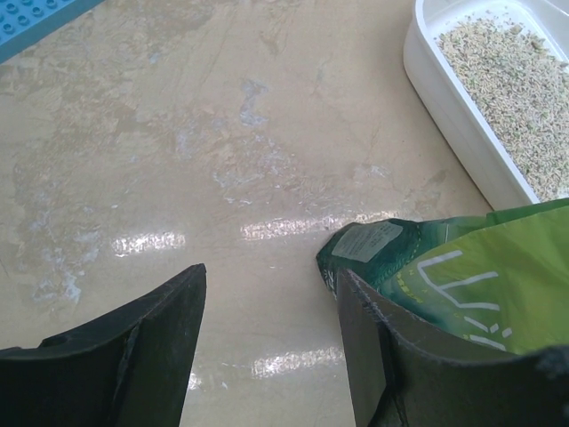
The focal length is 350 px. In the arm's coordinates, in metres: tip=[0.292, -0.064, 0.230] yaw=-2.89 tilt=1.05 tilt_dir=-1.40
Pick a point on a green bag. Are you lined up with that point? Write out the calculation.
Green bag: pixel (484, 277)
Going straight down, the gripper lands at: (247, 281)
Error right in the image ≈ 0.112 m
Error up in the image ≈ -0.001 m
Image right, in the arm's axes = (cos(yaw), sin(yaw)) = (cos(-2.89), sin(-2.89)) = (-0.969, -0.249)
Image up, in the arm's axes = (-sin(yaw), cos(yaw)) = (0.249, -0.969)
Move = error right × image right + error up × image up = 0.112 × (-0.969, -0.249) + (-0.001) × (0.249, -0.969) = (-0.109, -0.027) m
Target = tip + move = (0.292, -0.064) + (-0.109, -0.027) = (0.183, -0.091) m
Length of the move = √((-0.109)² + (-0.027)²) = 0.112 m
Lined up (within 0.02 m)? 0.112 ≥ 0.02, so no
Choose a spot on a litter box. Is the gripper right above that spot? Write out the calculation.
Litter box: pixel (457, 116)
Going straight down, the gripper lands at: (247, 281)
Error right in the image ≈ 0.216 m
Error up in the image ≈ 0.174 m
Image right, in the arm's axes = (cos(yaw), sin(yaw)) = (cos(-2.89), sin(-2.89)) = (-0.969, -0.249)
Image up, in the arm's axes = (-sin(yaw), cos(yaw)) = (0.249, -0.969)
Move = error right × image right + error up × image up = 0.216 × (-0.969, -0.249) + 0.174 × (0.249, -0.969) = (-0.166, -0.222) m
Target = tip + move = (0.292, -0.064) + (-0.166, -0.222) = (0.126, -0.286) m
Length of the move = √((-0.166)² + (-0.222)²) = 0.277 m
Lined up (within 0.02 m)? 0.277 ≥ 0.02, so no
